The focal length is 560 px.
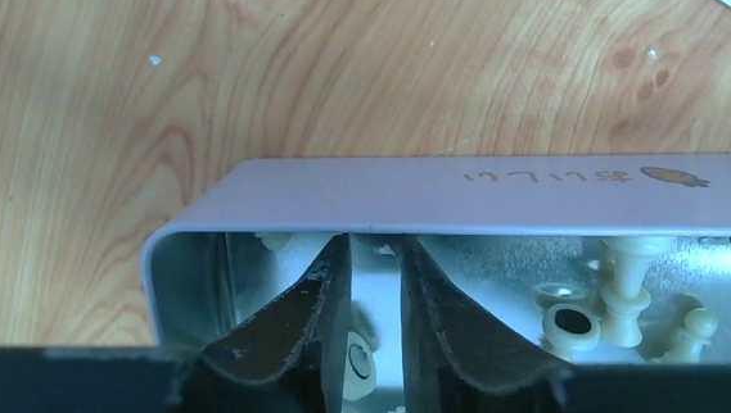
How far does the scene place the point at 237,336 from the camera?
0.275ft

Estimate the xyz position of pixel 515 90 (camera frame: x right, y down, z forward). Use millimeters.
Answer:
(40, -31, 146)

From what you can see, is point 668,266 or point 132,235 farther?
point 132,235

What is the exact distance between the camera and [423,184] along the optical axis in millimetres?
135

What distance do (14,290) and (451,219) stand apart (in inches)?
6.20

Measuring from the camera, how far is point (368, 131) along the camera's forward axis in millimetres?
156

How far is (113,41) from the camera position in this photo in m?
0.156

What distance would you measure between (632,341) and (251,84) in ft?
0.422

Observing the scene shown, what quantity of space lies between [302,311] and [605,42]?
0.104 m

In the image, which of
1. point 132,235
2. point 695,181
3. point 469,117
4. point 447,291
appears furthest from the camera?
point 132,235

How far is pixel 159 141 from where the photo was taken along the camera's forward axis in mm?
165

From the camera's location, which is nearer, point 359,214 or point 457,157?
point 359,214

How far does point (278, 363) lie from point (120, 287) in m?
0.133

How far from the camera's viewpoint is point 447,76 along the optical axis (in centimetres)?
14.7

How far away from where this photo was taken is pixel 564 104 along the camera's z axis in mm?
146

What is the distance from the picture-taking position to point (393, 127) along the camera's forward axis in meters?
0.154

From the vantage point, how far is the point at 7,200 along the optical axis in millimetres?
178

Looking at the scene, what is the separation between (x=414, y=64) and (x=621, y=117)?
0.057m

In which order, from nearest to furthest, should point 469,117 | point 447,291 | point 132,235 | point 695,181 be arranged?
point 447,291
point 695,181
point 469,117
point 132,235

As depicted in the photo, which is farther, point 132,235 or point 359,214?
point 132,235

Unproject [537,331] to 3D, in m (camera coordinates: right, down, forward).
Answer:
(0.052, 0.038, 0.168)

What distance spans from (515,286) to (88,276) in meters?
0.137

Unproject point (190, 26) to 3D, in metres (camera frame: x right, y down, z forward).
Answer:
(-0.048, -0.050, 0.152)
